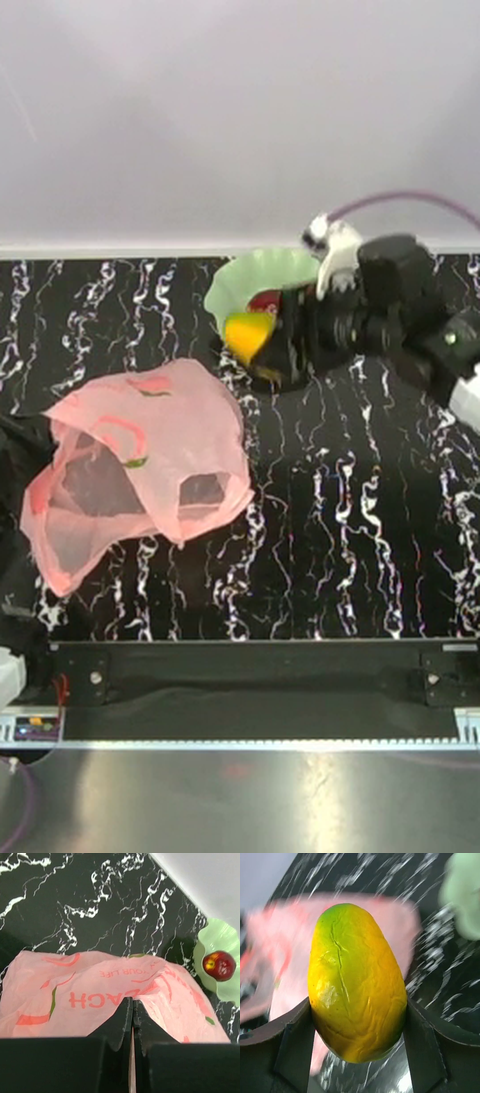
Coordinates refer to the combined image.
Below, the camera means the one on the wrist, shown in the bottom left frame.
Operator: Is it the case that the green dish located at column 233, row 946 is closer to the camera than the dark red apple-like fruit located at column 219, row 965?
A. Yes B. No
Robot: B
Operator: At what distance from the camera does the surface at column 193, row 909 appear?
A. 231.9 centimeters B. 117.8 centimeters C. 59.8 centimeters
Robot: C
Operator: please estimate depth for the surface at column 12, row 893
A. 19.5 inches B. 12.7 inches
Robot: B
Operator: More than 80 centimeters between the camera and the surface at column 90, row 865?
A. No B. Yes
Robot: A
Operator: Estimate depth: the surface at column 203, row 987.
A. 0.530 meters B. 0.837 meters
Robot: A
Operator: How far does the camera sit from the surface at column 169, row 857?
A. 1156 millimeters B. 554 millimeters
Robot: B
